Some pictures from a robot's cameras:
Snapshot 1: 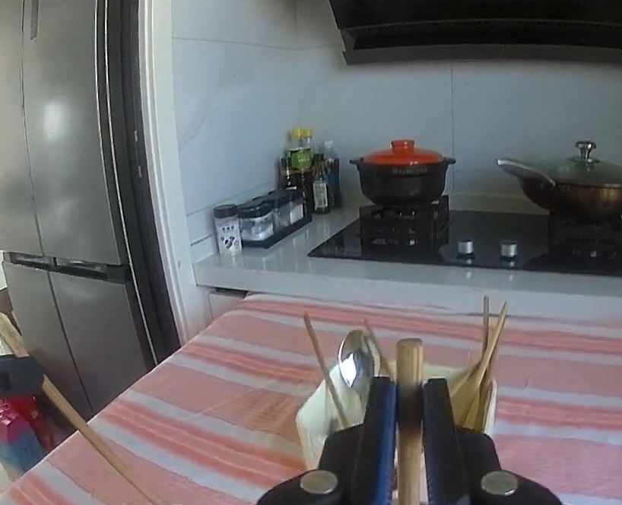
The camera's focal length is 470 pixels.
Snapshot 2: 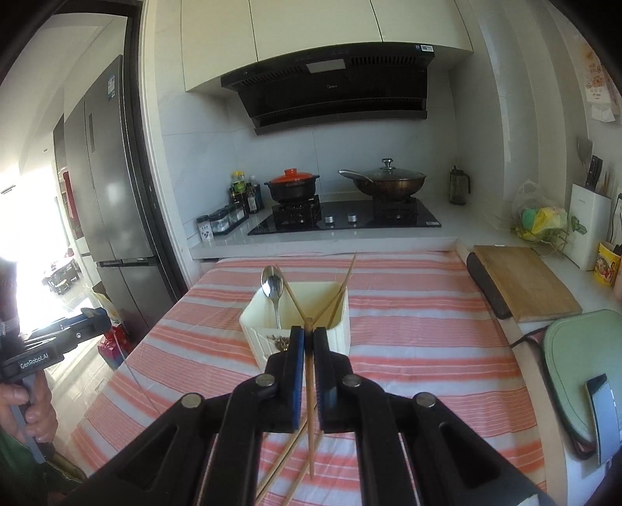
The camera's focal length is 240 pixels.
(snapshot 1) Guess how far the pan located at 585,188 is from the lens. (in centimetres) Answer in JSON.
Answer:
{"result_cm": 78.8}
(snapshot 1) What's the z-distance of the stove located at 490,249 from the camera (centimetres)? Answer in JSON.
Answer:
{"result_cm": 94.2}
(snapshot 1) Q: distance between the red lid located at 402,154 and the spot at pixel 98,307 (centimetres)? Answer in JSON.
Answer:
{"result_cm": 89.9}
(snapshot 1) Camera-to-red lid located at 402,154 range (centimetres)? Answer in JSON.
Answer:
{"result_cm": 104.6}
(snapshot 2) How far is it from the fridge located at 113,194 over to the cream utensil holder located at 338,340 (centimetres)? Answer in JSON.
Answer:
{"result_cm": 121.1}
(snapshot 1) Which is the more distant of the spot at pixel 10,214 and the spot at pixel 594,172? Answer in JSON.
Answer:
{"result": "spot at pixel 10,214"}
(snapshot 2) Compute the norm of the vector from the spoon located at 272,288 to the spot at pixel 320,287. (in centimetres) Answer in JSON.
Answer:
{"result_cm": 8.8}
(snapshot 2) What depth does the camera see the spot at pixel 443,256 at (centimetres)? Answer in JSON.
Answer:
{"result_cm": 67.4}
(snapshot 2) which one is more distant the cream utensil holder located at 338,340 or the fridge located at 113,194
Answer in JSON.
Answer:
{"result": "fridge"}
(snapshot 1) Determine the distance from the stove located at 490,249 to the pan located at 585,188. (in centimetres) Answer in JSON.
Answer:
{"result_cm": 24.5}
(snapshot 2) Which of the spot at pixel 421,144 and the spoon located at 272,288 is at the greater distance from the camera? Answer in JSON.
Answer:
{"result": "spot at pixel 421,144"}
